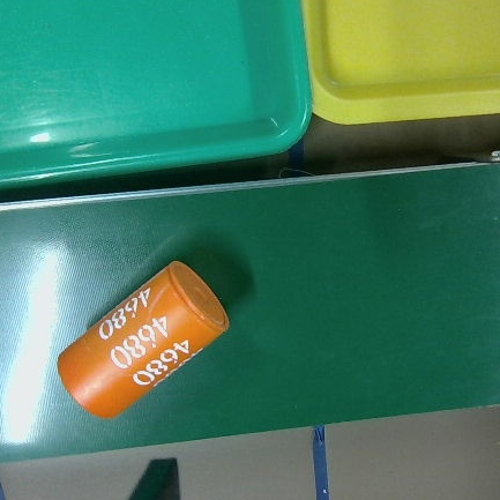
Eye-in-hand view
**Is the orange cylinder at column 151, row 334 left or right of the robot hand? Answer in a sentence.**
That's left.

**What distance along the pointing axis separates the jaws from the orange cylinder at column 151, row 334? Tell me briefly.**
107mm ahead.

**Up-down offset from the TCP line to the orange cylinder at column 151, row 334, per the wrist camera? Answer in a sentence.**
It's 16mm up.

